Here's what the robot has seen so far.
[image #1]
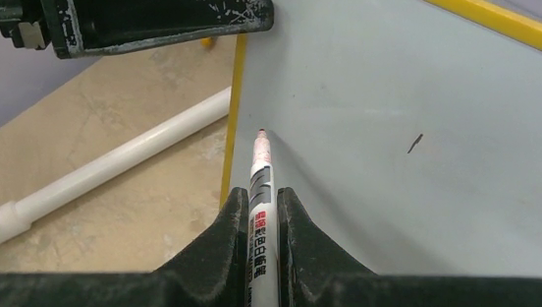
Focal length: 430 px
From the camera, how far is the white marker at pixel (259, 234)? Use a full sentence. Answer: The white marker at pixel (259, 234) has a depth from the camera of 10 centimeters.
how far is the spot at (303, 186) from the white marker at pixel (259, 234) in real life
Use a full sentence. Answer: The spot at (303, 186) lies at a distance from the white marker at pixel (259, 234) of about 12 centimeters.
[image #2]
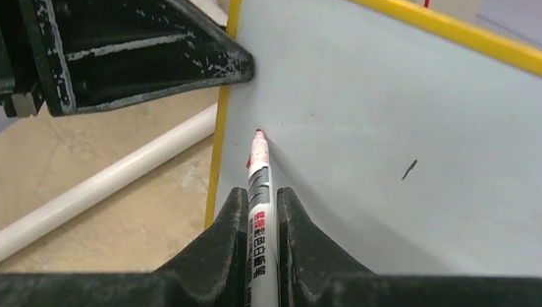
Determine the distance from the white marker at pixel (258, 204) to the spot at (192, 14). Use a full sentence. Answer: The spot at (192, 14) lies at a distance from the white marker at pixel (258, 204) of about 9 centimeters.
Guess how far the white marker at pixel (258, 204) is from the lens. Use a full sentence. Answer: Looking through the camera, the white marker at pixel (258, 204) is about 12 centimeters away.
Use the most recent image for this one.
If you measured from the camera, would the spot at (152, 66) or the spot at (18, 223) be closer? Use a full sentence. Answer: From the camera's viewpoint, the closer of the spot at (152, 66) and the spot at (18, 223) is the spot at (152, 66).
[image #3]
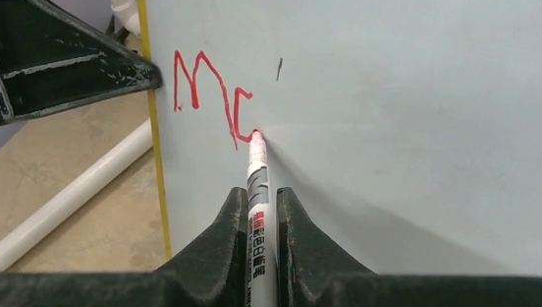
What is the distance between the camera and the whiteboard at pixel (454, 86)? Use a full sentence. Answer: In this image, the depth of the whiteboard at pixel (454, 86) is roughly 14 centimeters.
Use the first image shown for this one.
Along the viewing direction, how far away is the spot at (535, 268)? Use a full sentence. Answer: Relative to the camera, the spot at (535, 268) sits at a depth of 15 centimeters.
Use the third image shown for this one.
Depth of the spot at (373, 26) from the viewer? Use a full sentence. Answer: Along the camera's viewing axis, the spot at (373, 26) is 15 centimeters out.
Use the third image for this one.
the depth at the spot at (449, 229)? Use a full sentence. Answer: Relative to the camera, the spot at (449, 229) sits at a depth of 16 centimeters.
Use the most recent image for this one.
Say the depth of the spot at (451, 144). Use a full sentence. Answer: The distance between the lens and the spot at (451, 144) is 15 centimeters.
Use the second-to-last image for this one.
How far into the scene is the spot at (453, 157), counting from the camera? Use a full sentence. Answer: The camera is separated from the spot at (453, 157) by 16 centimeters.
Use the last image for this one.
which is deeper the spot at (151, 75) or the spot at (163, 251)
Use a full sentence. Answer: Comparing the spot at (151, 75) with the spot at (163, 251), the object at greater depth is the spot at (163, 251).
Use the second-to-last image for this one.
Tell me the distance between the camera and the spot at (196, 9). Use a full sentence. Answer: The distance from the camera to the spot at (196, 9) is 18 centimeters.
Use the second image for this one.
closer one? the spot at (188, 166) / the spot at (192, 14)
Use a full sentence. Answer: Weighing the spot at (188, 166) against the spot at (192, 14) for camera distance, the nearer is the spot at (192, 14).
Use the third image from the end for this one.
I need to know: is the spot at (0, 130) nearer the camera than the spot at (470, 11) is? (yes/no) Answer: No
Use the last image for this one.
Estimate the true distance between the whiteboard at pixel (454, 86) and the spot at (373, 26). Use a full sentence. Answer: Taking depth into account, the whiteboard at pixel (454, 86) and the spot at (373, 26) are 4 centimeters apart.
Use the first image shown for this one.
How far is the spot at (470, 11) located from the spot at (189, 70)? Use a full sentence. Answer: Between the spot at (470, 11) and the spot at (189, 70), the distance is 41 centimeters.
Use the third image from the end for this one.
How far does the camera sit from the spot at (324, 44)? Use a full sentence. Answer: From where the picture was taken, the spot at (324, 44) is about 18 centimeters away.
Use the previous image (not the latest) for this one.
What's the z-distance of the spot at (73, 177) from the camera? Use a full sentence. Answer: The distance from the camera to the spot at (73, 177) comes out to 45 centimeters.
